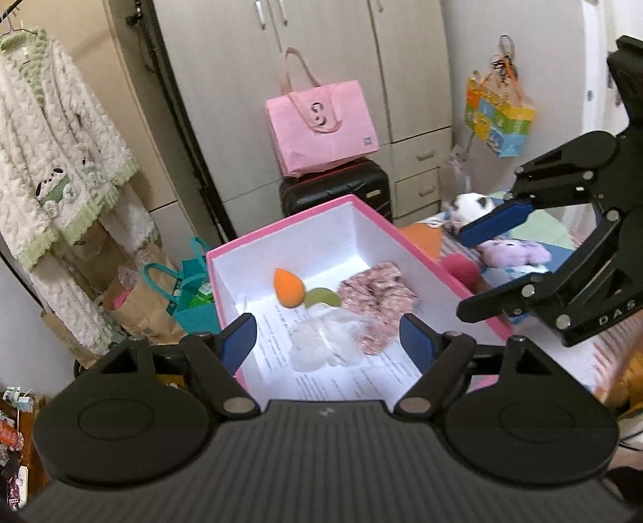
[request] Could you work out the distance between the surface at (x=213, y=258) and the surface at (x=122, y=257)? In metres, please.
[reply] approx 0.979 m
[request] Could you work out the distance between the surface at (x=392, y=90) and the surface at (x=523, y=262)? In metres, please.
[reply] approx 0.925 m
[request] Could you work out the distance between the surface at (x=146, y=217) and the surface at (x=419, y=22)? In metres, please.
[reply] approx 1.314 m
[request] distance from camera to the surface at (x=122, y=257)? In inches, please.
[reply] That's 40.9 in.
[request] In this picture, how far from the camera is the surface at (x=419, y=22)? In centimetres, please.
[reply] It's roughly 87.7 cm from the lens.
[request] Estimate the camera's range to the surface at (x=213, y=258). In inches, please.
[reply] Approximately 13.9 in.
